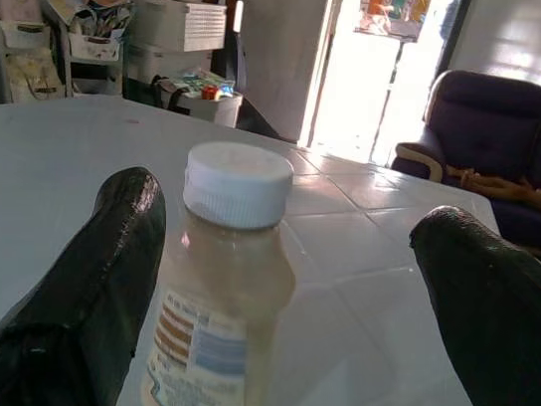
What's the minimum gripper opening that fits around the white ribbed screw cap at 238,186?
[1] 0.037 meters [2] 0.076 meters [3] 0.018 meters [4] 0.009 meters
[1]
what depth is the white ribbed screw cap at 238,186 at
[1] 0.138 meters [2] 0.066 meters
[1]
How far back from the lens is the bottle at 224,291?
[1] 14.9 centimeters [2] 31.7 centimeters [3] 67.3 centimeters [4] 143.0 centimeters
[1]
